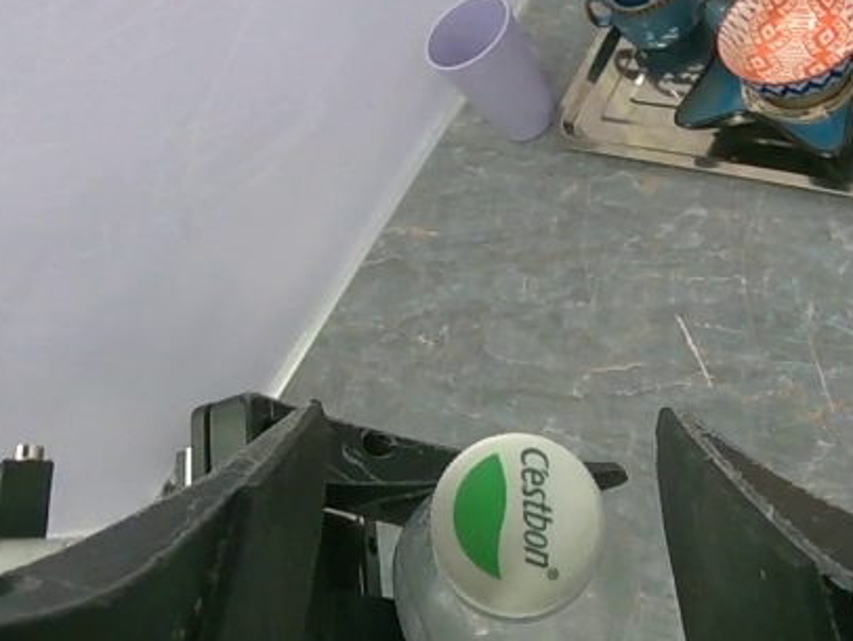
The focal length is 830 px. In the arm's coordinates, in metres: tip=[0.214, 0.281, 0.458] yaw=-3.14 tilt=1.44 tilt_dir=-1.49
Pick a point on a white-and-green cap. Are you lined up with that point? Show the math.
White-and-green cap: pixel (517, 515)
Where the gripper would land if lowered vertically: (526, 452)
Offset right in the picture ≈ -0.003 m
Offset up in the picture ≈ -0.012 m
Picture right, in the arm's axes = (cos(yaw), sin(yaw)) = (cos(-3.14), sin(-3.14)) = (-1.000, -0.002)
Picture up, in the arm's axes = (-sin(yaw), cos(yaw)) = (0.002, -1.000)
Move = offset right × picture right + offset up × picture up = -0.003 × (-1.000, -0.002) + (-0.012) × (0.002, -1.000) = (0.003, 0.012) m
Goal = tip + move = (0.214, 0.281) + (0.003, 0.012) = (0.217, 0.293) m
Distance to move = √(0.003² + 0.012²) = 0.012 m
Lined up (within 0.02 m)? 0.012 < 0.02, so yes
